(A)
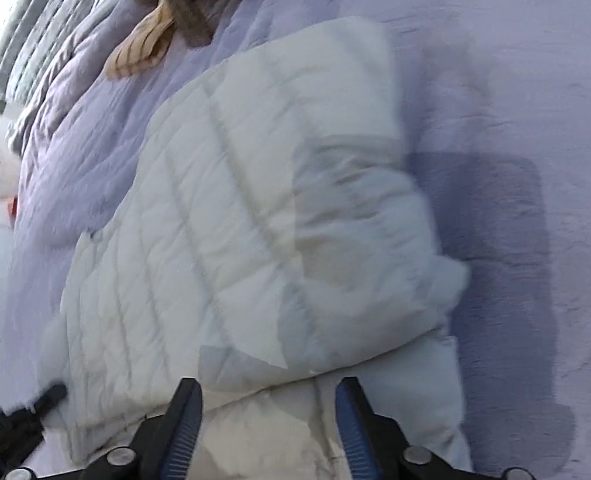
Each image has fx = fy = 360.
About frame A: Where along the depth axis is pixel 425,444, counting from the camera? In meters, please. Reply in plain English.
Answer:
Seen from the camera, pixel 425,444 lies at a depth of 0.099 meters.
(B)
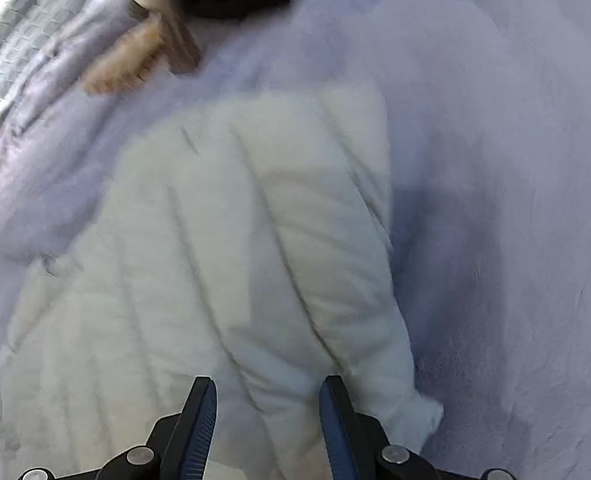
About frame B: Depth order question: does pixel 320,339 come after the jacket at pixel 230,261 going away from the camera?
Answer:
no
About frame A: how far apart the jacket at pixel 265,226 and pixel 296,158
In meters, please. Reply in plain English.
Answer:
The straight-line distance between the jacket at pixel 265,226 and pixel 296,158 is 0.031 meters.
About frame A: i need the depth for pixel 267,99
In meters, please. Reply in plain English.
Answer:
The distance from the camera to pixel 267,99 is 0.178 meters.
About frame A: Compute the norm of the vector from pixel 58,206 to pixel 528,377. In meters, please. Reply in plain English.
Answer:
A straight line from pixel 58,206 to pixel 528,377 would be 0.686 meters long.
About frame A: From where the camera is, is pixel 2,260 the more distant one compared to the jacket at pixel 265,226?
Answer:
yes
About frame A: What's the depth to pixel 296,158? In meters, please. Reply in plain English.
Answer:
Pixel 296,158 appears at a camera distance of 0.148 meters.
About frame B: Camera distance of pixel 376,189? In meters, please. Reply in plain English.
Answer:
In camera coordinates, pixel 376,189 has a depth of 0.136 meters.
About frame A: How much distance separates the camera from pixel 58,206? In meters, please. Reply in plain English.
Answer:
From where the picture was taken, pixel 58,206 is about 0.549 meters away.
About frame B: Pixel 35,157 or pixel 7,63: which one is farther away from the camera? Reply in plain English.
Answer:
Of pixel 35,157 and pixel 7,63, the one with the larger depth is pixel 7,63.
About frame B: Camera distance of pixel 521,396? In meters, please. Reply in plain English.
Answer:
The estimated depth of pixel 521,396 from the camera is 0.099 meters.
